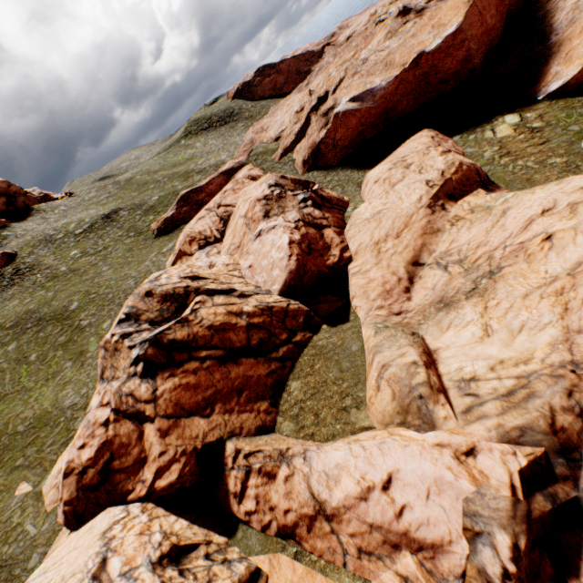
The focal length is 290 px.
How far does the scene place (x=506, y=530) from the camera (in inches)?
376

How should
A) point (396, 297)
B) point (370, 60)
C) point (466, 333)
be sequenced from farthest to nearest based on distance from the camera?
1. point (370, 60)
2. point (396, 297)
3. point (466, 333)

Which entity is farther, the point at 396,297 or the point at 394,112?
the point at 394,112

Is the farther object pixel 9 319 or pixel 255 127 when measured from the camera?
pixel 255 127

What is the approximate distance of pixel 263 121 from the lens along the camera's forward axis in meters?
55.7

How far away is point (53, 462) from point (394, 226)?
96.3ft

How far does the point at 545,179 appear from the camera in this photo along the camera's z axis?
23.0 meters

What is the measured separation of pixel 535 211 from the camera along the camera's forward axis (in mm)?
15156

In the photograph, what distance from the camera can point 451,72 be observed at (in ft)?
117

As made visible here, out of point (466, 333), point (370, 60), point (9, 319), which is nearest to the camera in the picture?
point (466, 333)

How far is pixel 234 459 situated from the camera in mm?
14938

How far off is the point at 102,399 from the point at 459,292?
21.5 m

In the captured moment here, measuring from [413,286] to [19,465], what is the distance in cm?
2968

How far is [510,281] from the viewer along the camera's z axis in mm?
15055

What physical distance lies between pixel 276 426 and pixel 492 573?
1060 cm

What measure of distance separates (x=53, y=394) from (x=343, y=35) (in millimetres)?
94482

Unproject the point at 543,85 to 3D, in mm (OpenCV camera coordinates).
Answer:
(26961, -22086, 31203)

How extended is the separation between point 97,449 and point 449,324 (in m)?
20.0

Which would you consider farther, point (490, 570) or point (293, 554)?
point (293, 554)

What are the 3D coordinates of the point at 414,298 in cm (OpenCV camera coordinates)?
(805, 45, 1902)

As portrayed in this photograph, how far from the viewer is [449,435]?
39.6 feet

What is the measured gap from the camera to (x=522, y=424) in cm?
1127

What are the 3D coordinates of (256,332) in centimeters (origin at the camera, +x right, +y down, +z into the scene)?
(-230, 266, 1916)
